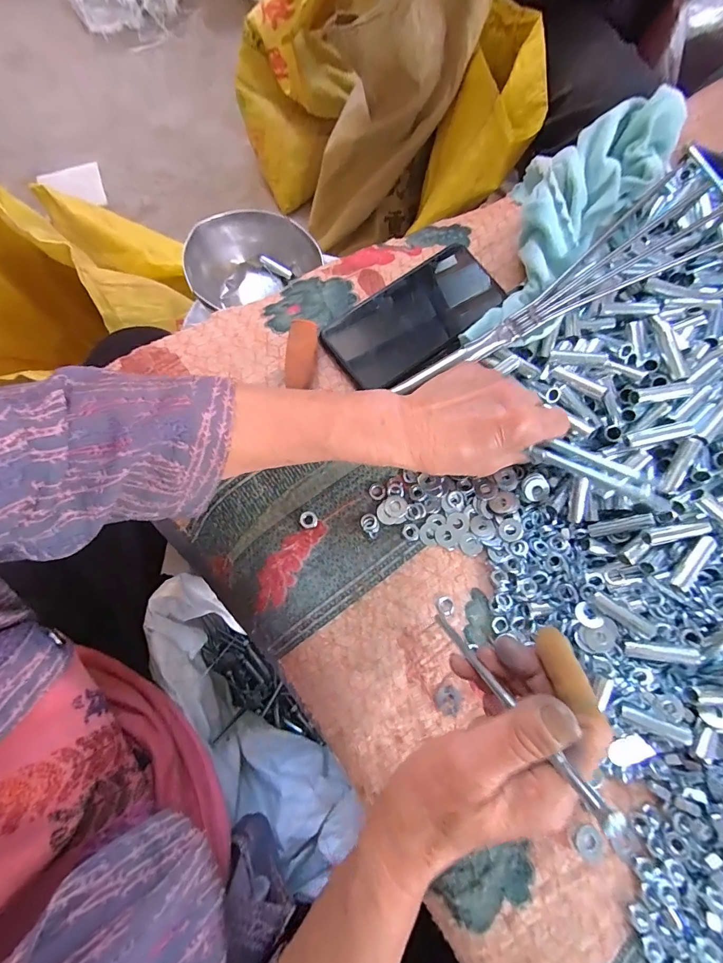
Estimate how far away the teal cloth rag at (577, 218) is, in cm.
35.6
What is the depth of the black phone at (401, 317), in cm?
36.0
